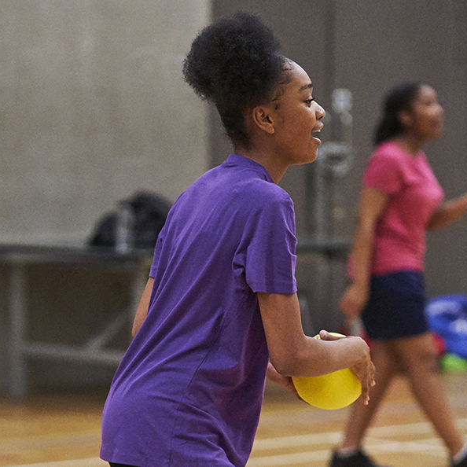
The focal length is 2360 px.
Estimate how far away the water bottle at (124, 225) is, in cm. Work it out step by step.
Opposite edges: (125, 204), (124, 253)
Actual size ≈ 31.8 cm
Size in the image = √((125 − 124)² + (253 − 204)²) = 49 px
Depth = focal length × actual size ÷ size in the image = 2360 × 31.8 ÷ 49 = 1531.6 cm
